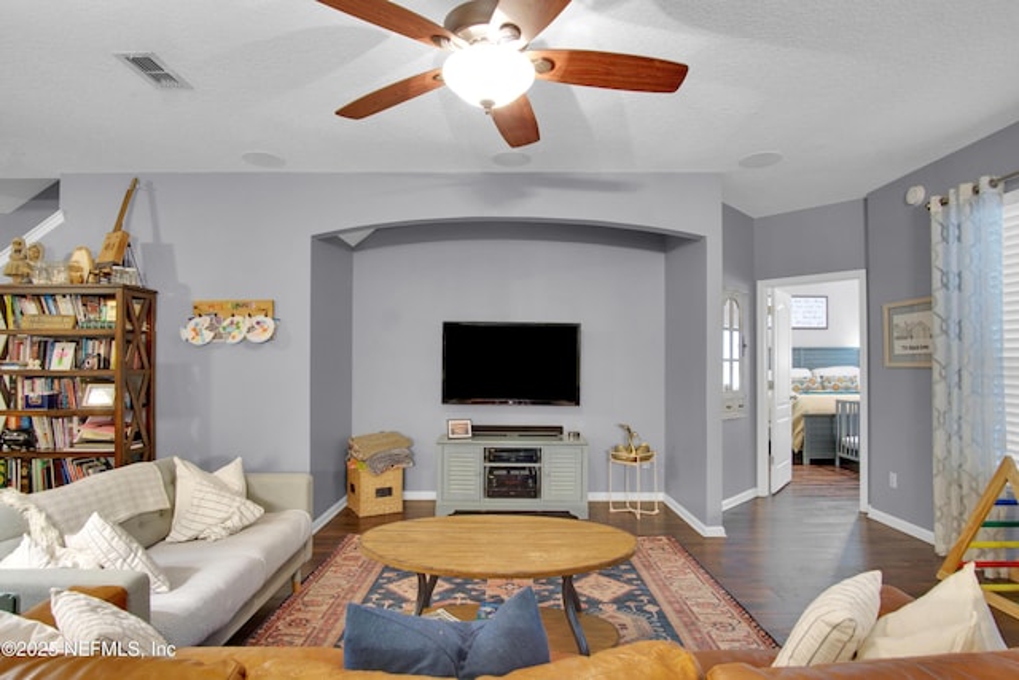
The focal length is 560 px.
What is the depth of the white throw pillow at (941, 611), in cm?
123.6
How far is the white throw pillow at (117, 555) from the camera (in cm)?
202.1
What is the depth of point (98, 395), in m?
3.664
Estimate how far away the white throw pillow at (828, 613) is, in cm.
123.7
